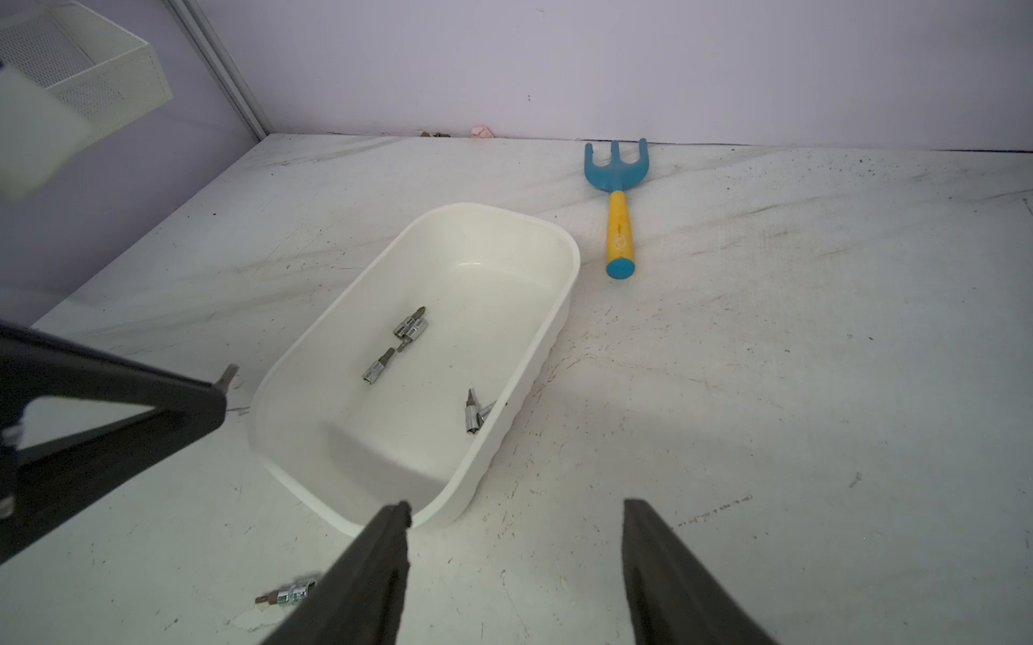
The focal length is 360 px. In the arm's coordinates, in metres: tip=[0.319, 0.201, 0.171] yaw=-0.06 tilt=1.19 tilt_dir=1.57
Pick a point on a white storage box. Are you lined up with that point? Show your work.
White storage box: at (363, 446)
Going straight down, the gripper lands at: (552, 597)
Gap right in the image ≈ -0.139 m
Gap up in the image ≈ 0.089 m
Image right, in the arm's axes = (cos(yaw), sin(yaw)) = (cos(-0.06), sin(-0.06)) = (0.998, -0.060)
Image up, in the arm's axes = (-sin(yaw), cos(yaw)) = (0.060, 0.998)
Move = gap right × image right + gap up × image up = -0.139 × (0.998, -0.060) + 0.089 × (0.060, 0.998) = (-0.133, 0.097) m
Goal = tip + move = (0.319, 0.201) + (-0.133, 0.097) = (0.186, 0.298) m
Length of the move = √((-0.133)² + 0.097²) = 0.165 m
Lined up (within 0.02 m)? 0.165 ≥ 0.02, so no
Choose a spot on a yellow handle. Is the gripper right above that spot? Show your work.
Yellow handle: at (618, 234)
Going straight down, the gripper lands at: (552, 597)
Gap right in the image ≈ 0.083 m
Gap up in the image ≈ 0.255 m
Image right, in the arm's axes = (cos(yaw), sin(yaw)) = (cos(-0.06), sin(-0.06)) = (0.998, -0.060)
Image up, in the arm's axes = (-sin(yaw), cos(yaw)) = (0.060, 0.998)
Move = gap right × image right + gap up × image up = 0.083 × (0.998, -0.060) + 0.255 × (0.060, 0.998) = (0.098, 0.250) m
Goal = tip + move = (0.319, 0.201) + (0.098, 0.250) = (0.417, 0.451) m
Length of the move = √(0.098² + 0.250²) = 0.269 m
Lined up (within 0.02 m)? 0.269 ≥ 0.02, so no
